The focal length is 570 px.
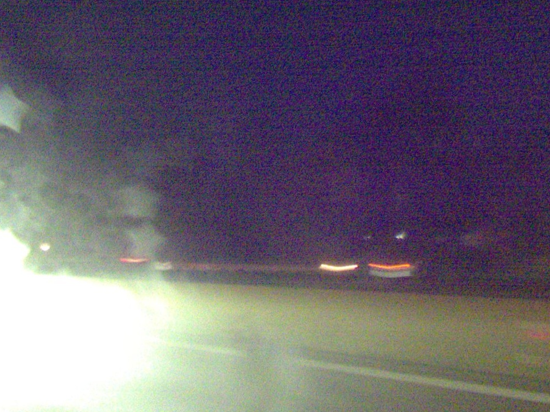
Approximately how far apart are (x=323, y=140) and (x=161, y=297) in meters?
39.9

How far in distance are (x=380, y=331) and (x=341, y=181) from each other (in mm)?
39303

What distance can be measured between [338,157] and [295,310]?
40.2 meters

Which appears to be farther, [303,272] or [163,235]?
[163,235]

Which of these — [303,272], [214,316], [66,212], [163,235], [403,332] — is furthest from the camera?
[163,235]

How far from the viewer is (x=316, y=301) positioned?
7919mm

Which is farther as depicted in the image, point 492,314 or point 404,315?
point 404,315

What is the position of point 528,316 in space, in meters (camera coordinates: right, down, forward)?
(2.65, 1.16, 6.58)

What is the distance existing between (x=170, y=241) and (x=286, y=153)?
19.8 metres

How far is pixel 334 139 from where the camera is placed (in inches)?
1882

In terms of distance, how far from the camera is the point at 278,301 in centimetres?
818

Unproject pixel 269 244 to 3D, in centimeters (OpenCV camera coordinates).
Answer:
(-60, 347, 5237)

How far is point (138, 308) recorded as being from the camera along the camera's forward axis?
967 centimetres

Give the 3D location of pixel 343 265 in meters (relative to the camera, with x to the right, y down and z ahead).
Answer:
(1.23, 1.09, 10.89)

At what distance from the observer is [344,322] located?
301 inches

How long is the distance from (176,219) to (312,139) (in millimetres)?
16230

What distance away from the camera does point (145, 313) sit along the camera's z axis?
9.50m

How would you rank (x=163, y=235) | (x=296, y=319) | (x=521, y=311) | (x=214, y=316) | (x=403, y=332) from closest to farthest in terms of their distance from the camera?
(x=521, y=311) → (x=403, y=332) → (x=296, y=319) → (x=214, y=316) → (x=163, y=235)

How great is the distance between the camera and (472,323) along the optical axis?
270 inches

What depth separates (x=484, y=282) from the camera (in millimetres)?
9617

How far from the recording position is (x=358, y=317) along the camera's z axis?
755cm

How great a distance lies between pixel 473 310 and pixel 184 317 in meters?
4.26

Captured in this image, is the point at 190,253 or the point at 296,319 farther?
the point at 190,253
